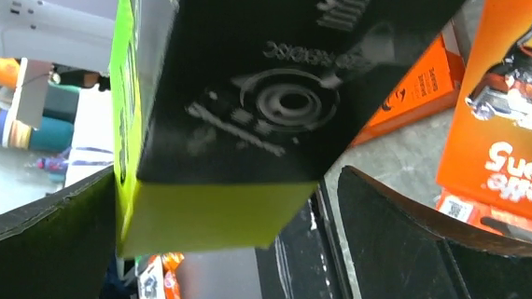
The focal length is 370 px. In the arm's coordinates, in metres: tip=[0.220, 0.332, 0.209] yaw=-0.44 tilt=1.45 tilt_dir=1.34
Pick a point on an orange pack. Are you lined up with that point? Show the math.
Orange pack: at (488, 160)
Where the gripper would land if lowered vertically: (481, 218)
Offset right in the picture: about 0.016 m
Offset up in the picture: about 0.033 m
Picture right, in the arm's axes = (cos(yaw), sin(yaw)) = (cos(-0.44), sin(-0.44)) = (0.905, -0.426)
Picture up, in the arm's axes = (-sin(yaw), cos(yaw)) = (0.426, 0.905)
Move = offset right * picture right + offset up * picture up = 0.016 * (0.905, -0.426) + 0.033 * (0.426, 0.905) = (0.029, 0.023) m
New position = tip + move = (0.220, 0.332) + (0.029, 0.023) = (0.249, 0.355) m
Length of the move = sqrt(0.029^2 + 0.023^2) = 0.037 m
Lined up (within 0.02 m)? 0.037 >= 0.02, so no
